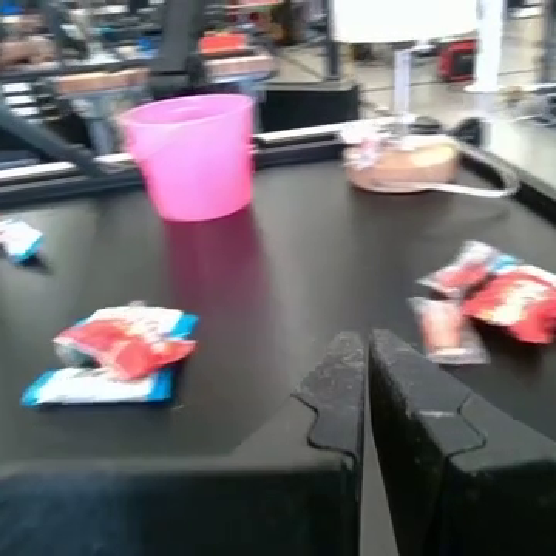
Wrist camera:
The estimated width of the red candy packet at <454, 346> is three centimetres.
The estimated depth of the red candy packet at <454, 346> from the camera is thirty-four centimetres.
